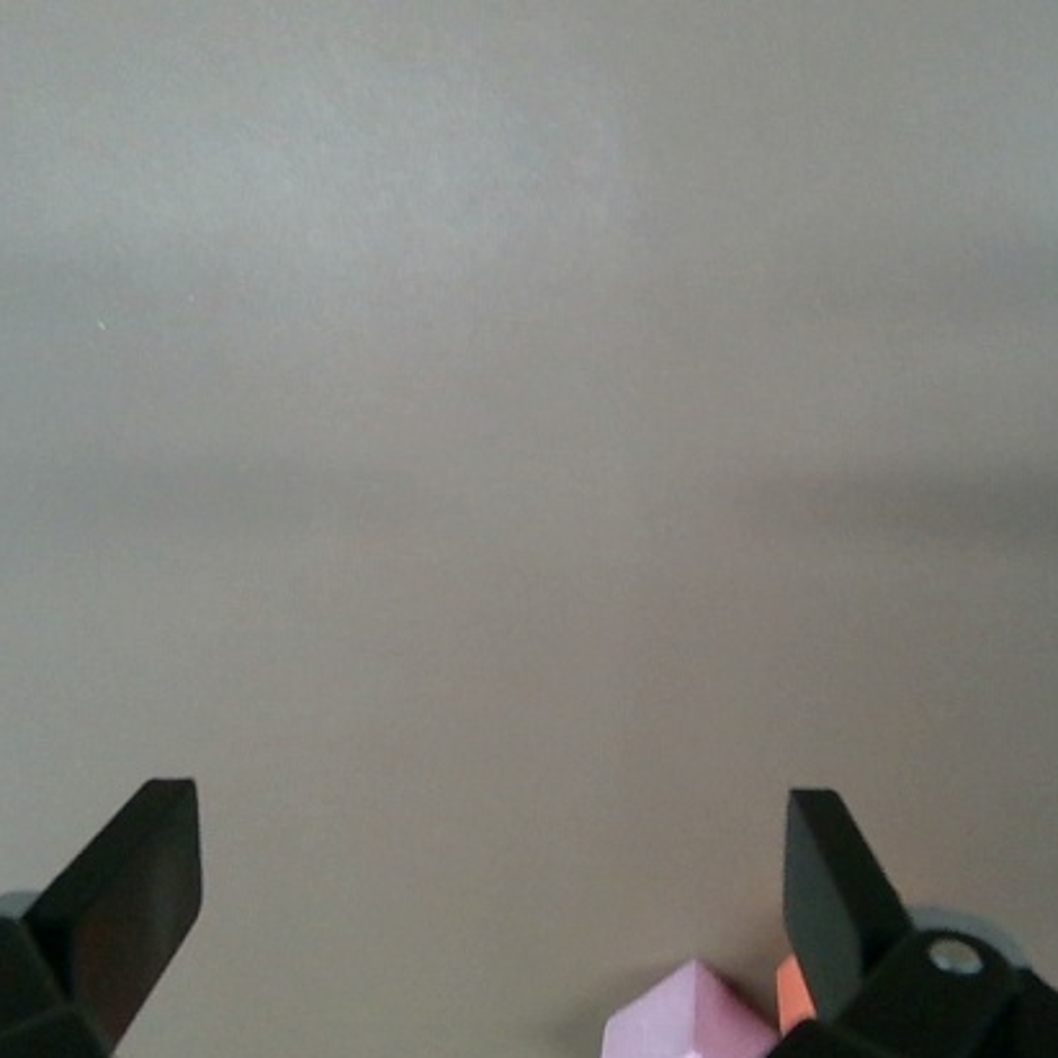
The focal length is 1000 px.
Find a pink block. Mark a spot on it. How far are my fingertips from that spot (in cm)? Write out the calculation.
Where the fingertips would meet: pixel (493, 841), depth ≈ 16.4 cm
Pink block: pixel (688, 1025), depth ≈ 45.1 cm
Forward = object depth - fingertip depth = 45.1 - 16.4 = 28.7 cm
Right of the fingertips ≈ 7.0 cm
Down from the fingertips ≈ 19.3 cm
Distance = sqrt(forward^2 + right^2 + down^2) = sqrt(28.7^2 + 7.0^2 + 19.3^2) = 35.3 cm
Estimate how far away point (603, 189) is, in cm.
41.0
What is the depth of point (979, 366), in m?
0.402
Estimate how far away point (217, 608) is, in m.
0.488
